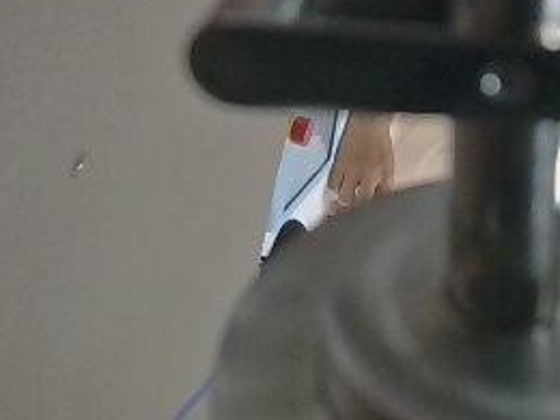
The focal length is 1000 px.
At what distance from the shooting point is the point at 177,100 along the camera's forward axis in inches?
18.38

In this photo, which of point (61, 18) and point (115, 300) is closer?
point (61, 18)

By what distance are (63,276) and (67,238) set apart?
18mm

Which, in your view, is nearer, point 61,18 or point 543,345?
point 543,345

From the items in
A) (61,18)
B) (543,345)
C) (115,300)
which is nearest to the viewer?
(543,345)

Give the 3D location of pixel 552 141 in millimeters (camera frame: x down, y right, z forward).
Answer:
(-8, 33, 119)

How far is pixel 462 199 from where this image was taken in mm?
127

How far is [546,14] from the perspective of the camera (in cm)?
10.8

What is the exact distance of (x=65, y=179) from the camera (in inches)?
15.15

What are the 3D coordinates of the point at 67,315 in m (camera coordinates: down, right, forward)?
(0.042, -0.086, 0.425)

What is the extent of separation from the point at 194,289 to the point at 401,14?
1.535ft

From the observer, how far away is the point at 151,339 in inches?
21.18

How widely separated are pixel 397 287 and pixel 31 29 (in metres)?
0.218

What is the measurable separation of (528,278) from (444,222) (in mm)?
16

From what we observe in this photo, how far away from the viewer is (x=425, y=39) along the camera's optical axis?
0.113m

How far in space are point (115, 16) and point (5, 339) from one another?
124mm

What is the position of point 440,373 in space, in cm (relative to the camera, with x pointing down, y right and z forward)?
(2.1, 2.1, 12.9)

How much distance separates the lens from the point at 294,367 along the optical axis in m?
0.141

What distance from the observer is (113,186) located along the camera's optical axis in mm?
429

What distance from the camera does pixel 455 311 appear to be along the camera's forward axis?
0.446 feet

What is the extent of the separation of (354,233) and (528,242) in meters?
0.036

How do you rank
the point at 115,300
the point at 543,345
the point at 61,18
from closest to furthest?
1. the point at 543,345
2. the point at 61,18
3. the point at 115,300
